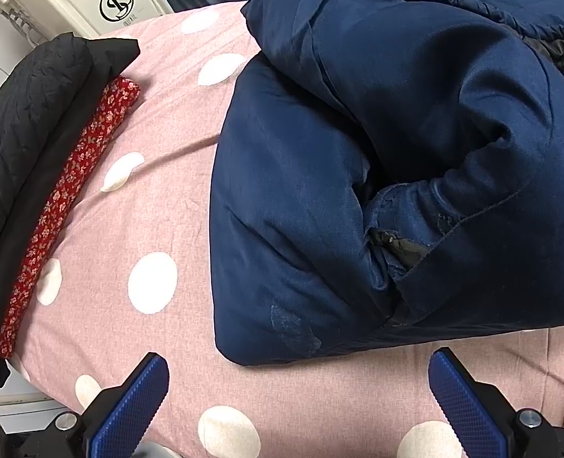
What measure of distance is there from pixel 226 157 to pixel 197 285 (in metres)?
0.149

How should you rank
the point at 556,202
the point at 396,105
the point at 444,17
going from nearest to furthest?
the point at 556,202 < the point at 444,17 < the point at 396,105

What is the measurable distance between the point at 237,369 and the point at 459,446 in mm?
250

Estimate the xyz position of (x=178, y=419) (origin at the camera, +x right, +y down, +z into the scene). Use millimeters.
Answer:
(-121, 212, 308)

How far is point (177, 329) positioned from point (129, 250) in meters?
0.126

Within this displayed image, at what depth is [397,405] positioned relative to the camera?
0.268 metres

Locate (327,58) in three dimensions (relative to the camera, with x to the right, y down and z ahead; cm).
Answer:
(2.3, -9.4, 15.8)

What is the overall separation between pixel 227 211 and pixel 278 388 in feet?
0.595

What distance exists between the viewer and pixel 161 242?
1.236 ft

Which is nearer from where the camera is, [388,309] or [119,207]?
[388,309]

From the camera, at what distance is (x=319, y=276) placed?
194mm

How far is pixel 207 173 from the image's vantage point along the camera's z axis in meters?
0.390

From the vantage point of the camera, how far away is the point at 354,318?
19.0 centimetres

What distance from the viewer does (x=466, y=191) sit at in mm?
91

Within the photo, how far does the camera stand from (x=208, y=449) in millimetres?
295

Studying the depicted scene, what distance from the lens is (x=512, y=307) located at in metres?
0.112

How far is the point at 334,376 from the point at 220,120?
340 mm

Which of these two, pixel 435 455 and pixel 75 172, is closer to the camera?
pixel 435 455

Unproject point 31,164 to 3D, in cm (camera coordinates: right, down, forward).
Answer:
(-33.3, -9.5, 32.9)

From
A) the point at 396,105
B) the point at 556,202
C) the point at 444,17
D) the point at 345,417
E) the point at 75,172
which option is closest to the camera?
the point at 556,202

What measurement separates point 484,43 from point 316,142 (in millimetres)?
121

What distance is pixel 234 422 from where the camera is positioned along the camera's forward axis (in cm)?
29.6

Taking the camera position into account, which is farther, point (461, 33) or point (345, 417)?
point (345, 417)
